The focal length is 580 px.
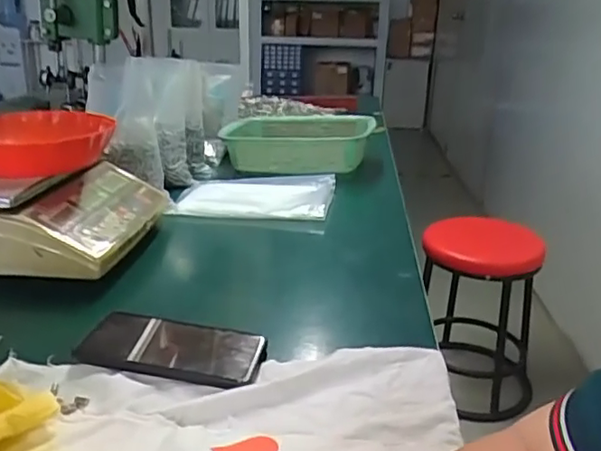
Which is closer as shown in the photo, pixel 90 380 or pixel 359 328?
pixel 90 380

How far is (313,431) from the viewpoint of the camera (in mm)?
441

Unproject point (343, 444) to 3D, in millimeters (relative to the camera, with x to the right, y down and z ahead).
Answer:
(32, 160, 427)

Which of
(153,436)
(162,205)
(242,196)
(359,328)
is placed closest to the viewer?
(153,436)

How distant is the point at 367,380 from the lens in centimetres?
50.4

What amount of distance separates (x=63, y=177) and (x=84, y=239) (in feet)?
0.324

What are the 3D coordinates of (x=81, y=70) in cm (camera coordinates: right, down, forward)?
(-57.6, -40.9, 152.9)

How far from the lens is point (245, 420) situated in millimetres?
452

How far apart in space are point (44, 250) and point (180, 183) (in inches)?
16.19

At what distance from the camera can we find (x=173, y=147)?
102.7cm

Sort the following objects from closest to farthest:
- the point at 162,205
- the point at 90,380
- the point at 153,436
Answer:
the point at 153,436
the point at 90,380
the point at 162,205

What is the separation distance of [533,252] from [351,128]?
2.166 feet

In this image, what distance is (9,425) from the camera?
1.311ft

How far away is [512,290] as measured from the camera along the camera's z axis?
1.547m

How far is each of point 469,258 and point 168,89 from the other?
2.817ft

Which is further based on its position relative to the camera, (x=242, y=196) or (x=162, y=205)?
(x=242, y=196)

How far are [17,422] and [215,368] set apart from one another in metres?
0.158

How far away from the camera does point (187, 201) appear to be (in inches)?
37.24

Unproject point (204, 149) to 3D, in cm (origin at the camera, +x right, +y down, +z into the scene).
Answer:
(-19.4, -15.3, 117.8)

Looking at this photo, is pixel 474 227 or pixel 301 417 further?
pixel 474 227

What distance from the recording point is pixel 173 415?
17.48 inches

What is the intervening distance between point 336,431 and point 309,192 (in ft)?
1.865

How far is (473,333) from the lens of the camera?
1862 millimetres
